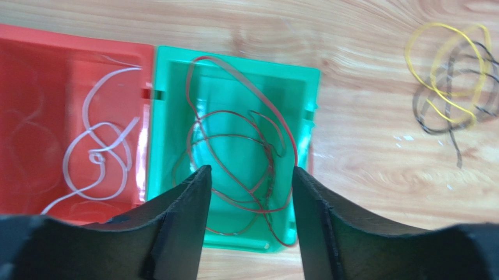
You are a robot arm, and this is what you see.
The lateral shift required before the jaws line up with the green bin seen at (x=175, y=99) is 6 cm left.
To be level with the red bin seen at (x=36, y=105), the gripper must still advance 9 cm.
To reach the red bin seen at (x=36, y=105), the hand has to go left.
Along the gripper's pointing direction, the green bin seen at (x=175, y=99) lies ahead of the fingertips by 8 cm.
